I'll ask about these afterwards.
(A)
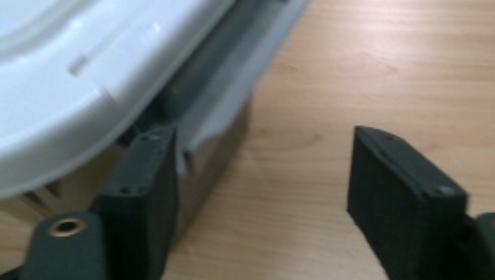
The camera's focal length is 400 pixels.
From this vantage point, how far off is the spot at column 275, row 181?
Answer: 8.9in.
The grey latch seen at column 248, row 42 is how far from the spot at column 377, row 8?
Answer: 6.9in.
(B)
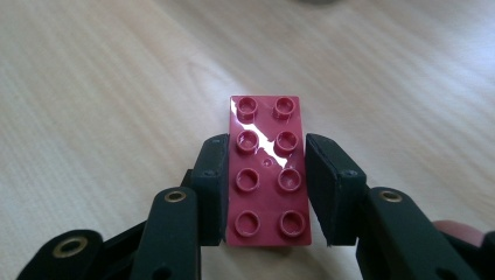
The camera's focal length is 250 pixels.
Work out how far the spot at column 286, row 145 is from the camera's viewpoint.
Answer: 3.9in.
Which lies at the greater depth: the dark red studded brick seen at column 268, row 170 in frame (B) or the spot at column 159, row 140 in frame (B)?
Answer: The spot at column 159, row 140 in frame (B).
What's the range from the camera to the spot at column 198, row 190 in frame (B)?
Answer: 2.8in.
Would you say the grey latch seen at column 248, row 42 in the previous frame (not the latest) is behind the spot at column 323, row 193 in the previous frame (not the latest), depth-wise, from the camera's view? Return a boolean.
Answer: False
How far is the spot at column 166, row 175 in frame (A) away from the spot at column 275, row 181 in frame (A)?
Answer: 5.6in.
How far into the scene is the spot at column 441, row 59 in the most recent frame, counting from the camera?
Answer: 5.5in.
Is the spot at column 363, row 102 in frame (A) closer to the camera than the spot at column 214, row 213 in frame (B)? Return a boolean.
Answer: False
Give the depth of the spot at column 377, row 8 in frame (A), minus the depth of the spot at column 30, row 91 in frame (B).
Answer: 7.1in.
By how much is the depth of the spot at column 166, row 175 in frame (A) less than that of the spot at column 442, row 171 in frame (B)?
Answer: 1.2in.
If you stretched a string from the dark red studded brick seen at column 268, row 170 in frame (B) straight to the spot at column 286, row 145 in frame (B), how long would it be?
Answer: 0.5in.
